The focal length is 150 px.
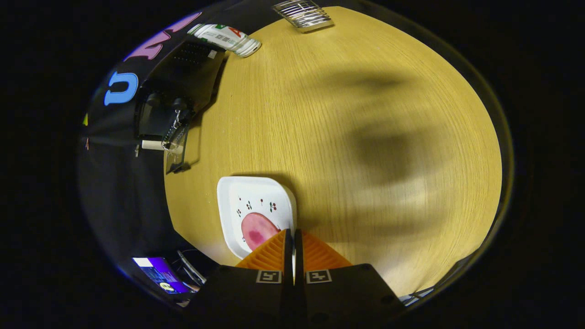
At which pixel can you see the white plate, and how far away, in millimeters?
(247, 196), 196 millimeters

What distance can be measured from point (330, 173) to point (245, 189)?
11.9 centimetres

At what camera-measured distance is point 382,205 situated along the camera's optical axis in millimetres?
121

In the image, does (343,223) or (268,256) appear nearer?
(268,256)

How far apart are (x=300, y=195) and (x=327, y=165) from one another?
1.94 inches

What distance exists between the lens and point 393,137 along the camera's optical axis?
111 mm

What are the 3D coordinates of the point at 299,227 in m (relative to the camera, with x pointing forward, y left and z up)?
(0.167, -0.003, -0.078)

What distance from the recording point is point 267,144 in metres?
0.189

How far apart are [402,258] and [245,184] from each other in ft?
0.752

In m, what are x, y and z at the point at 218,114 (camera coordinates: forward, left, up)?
(0.261, 0.161, 0.134)

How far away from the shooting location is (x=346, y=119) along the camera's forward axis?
134 millimetres

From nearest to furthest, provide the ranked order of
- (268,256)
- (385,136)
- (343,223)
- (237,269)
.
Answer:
(237,269)
(268,256)
(385,136)
(343,223)

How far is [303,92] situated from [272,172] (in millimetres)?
121

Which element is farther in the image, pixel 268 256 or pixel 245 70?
pixel 245 70

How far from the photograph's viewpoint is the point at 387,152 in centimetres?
11.6

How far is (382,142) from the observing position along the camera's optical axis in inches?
4.63

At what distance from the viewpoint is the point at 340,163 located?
0.141m

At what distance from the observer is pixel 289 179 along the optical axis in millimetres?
173

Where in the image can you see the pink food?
(257, 229)
